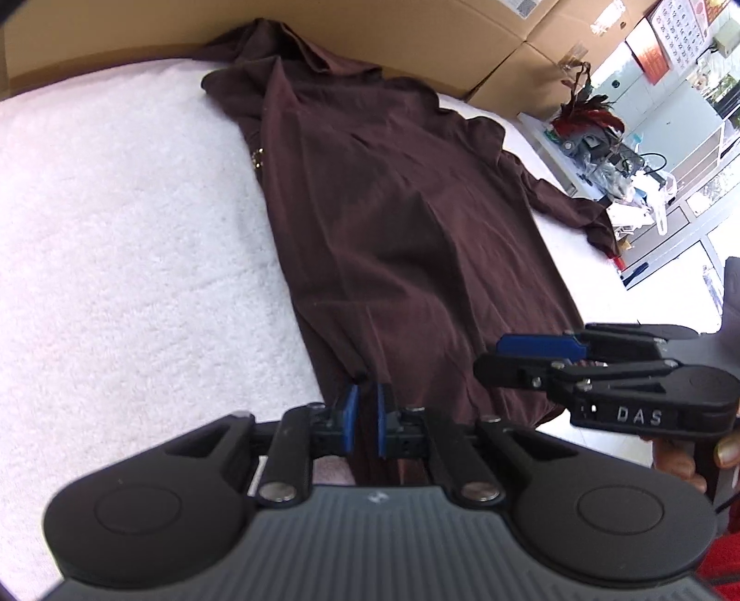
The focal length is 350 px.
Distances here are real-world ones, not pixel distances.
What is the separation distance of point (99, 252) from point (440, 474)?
0.674 feet

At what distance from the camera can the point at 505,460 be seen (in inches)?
2.82

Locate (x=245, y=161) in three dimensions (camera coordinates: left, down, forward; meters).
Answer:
(0.098, -0.110, 0.225)

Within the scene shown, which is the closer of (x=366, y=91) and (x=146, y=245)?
(x=146, y=245)

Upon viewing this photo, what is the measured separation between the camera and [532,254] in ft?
1.05

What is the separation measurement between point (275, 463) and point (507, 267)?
0.888 ft

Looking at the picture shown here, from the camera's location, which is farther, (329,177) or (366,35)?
(366,35)

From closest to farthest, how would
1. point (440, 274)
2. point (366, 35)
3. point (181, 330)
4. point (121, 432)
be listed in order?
point (121, 432) → point (181, 330) → point (440, 274) → point (366, 35)

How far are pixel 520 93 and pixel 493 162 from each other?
1.013ft

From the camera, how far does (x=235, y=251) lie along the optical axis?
0.19 metres

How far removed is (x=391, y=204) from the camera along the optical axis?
232mm

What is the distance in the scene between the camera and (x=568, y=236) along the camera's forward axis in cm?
39.5

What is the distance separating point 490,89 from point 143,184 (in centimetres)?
53.9

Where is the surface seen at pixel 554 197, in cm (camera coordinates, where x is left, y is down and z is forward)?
(-23.6, -15.3, 40.7)

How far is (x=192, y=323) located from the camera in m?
0.16

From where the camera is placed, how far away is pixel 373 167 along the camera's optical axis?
0.789 ft

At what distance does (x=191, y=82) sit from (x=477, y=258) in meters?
0.31

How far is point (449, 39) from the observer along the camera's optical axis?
0.35 m

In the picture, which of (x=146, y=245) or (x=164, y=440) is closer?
(x=164, y=440)

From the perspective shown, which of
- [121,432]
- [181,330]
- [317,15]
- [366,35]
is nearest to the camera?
[121,432]

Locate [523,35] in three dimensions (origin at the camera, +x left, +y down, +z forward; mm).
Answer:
(-215, -410, 360)

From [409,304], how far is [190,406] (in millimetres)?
130

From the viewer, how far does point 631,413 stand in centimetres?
10.0
